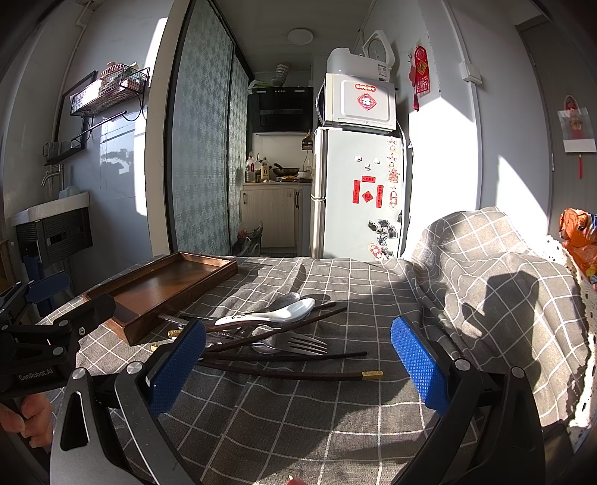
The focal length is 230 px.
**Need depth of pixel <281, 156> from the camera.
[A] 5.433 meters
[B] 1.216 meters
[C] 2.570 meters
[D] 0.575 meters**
[C] 2.570 meters

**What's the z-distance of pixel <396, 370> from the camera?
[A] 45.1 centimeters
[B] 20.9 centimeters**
[B] 20.9 centimeters

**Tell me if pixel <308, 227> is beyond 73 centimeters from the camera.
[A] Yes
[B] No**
[A] Yes

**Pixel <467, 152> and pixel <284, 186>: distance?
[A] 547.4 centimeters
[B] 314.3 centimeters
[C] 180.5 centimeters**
[C] 180.5 centimeters

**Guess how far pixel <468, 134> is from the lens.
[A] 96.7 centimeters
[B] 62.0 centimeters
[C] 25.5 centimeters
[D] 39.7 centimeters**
[B] 62.0 centimeters

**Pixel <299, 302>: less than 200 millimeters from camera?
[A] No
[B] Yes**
[A] No

